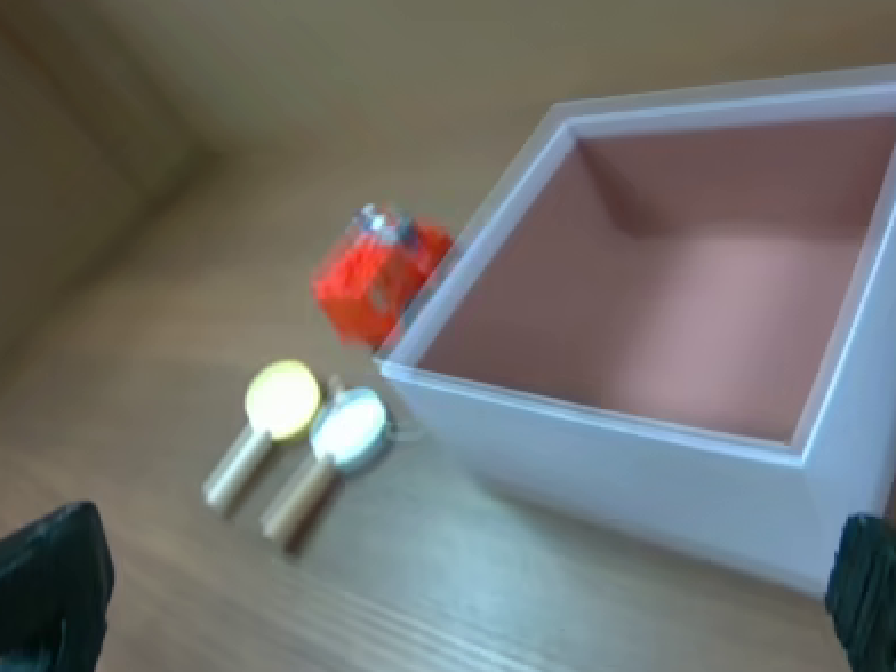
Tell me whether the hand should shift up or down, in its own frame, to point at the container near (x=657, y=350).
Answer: down
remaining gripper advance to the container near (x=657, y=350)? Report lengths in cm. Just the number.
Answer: 26.8
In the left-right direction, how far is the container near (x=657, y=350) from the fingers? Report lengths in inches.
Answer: right: 3.5
